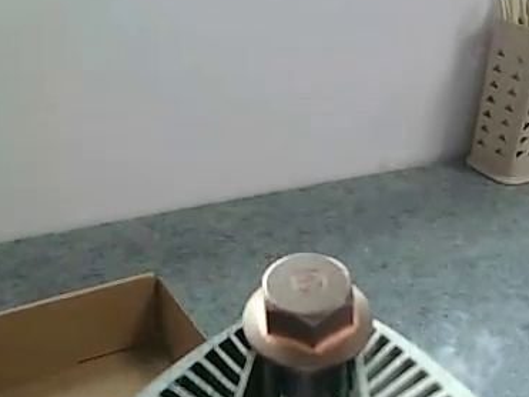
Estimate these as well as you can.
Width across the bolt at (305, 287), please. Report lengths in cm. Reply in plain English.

Probably around 1.5 cm.

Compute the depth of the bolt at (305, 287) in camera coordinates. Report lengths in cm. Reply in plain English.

Its depth is about 11.2 cm.

